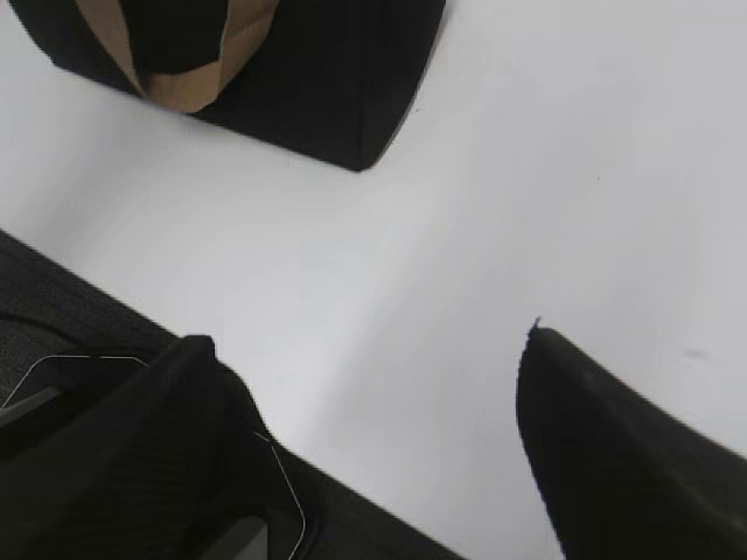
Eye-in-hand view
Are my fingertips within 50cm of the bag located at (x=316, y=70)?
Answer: Yes.
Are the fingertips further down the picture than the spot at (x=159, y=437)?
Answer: No.
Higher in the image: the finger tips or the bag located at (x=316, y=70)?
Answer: The bag located at (x=316, y=70).
